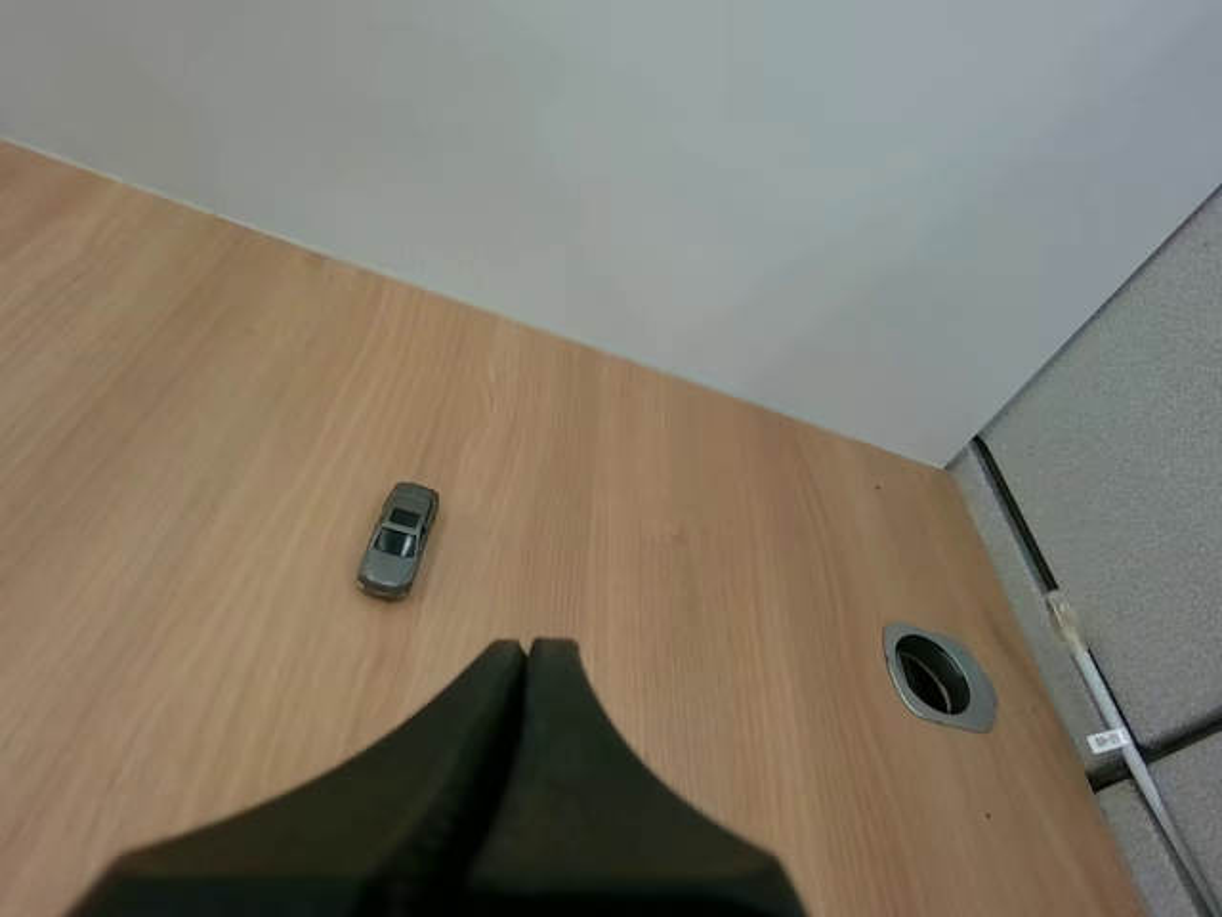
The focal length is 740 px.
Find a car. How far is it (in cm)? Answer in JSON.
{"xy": [392, 558], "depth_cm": 35.6}
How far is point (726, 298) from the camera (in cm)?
54.7
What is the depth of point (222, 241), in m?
0.49
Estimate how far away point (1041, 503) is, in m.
0.56
